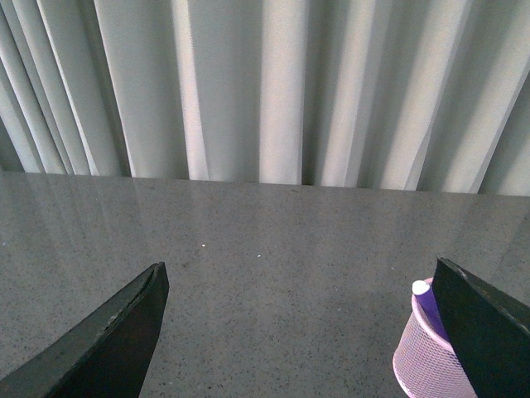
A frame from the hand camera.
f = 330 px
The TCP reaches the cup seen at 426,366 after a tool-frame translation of 13cm to the right, 19cm down and 10cm forward.
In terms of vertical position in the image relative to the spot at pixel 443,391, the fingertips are further up.
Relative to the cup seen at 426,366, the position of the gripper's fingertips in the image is higher.
